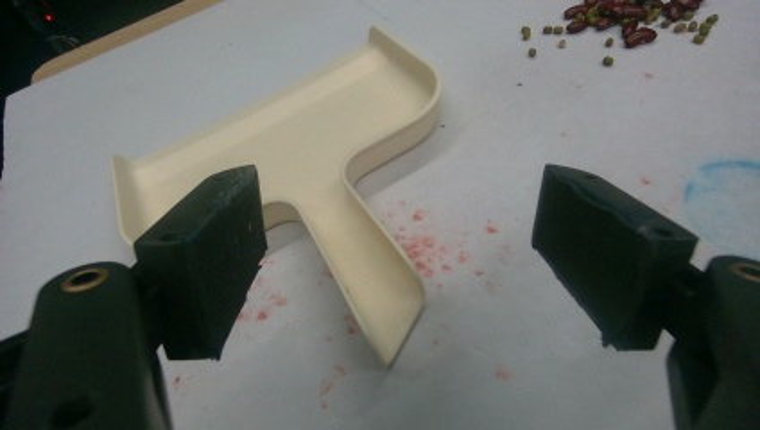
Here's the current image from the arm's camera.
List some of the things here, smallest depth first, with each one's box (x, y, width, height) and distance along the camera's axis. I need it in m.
red kidney bean: [624, 27, 34, 21], 0.215 m
cream plastic scoop: [113, 27, 328, 339], 0.217 m
red kidney bean: [566, 22, 22, 12], 0.231 m

